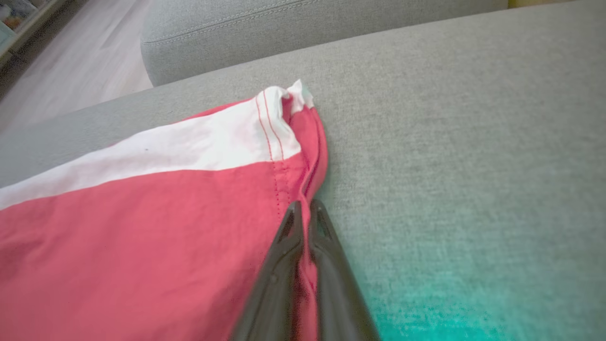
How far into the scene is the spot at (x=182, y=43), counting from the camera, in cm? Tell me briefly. From the lens, the spot at (x=182, y=43) is about 34.6 centimeters away.
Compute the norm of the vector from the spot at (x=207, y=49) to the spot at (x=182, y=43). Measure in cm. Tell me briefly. Going straight from the spot at (x=207, y=49) to the spot at (x=182, y=43) covers 4.3 centimeters.
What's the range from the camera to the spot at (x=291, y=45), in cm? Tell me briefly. From where the picture was taken, the spot at (x=291, y=45) is about 32.1 centimeters away.
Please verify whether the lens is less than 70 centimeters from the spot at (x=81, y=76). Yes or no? no
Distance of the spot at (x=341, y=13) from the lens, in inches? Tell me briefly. The range from the camera to the spot at (x=341, y=13) is 11.5 inches.
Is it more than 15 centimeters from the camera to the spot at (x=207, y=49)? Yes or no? yes
